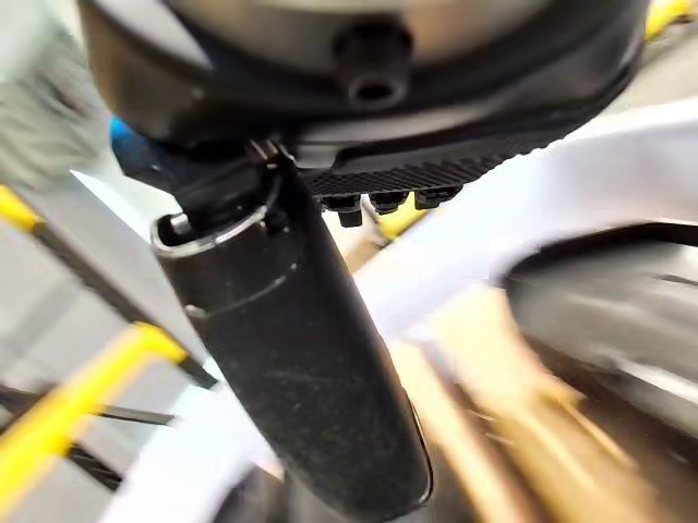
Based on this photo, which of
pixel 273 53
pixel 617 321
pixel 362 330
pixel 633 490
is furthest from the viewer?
pixel 617 321

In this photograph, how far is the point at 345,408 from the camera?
0.231ft

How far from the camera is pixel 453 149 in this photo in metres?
0.061

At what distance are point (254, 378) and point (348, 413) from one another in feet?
0.071

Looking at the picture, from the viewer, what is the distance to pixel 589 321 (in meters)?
0.170

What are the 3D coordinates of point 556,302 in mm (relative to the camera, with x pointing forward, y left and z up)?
(195, -124, -19)

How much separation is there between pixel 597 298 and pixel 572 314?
0.015 meters

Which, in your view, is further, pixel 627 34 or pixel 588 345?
pixel 588 345

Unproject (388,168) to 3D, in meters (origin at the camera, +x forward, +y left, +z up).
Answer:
(0.068, -0.009, 0.021)

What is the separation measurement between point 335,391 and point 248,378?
0.018 meters

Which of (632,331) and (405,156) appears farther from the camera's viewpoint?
(632,331)

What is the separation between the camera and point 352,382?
69 millimetres

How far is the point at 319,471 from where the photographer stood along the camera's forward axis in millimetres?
77

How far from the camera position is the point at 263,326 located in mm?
61

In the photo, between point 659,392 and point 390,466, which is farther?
point 659,392

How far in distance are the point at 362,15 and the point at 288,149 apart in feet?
0.078

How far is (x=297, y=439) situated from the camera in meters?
0.073

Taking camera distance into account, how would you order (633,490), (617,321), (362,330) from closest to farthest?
(362,330) < (633,490) < (617,321)

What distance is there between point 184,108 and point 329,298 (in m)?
0.039

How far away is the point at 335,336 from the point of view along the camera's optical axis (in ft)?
0.212

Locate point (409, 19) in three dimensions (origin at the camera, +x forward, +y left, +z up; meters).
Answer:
(0.042, -0.008, 0.032)

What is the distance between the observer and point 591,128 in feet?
0.727

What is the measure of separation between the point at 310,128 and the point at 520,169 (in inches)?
11.03
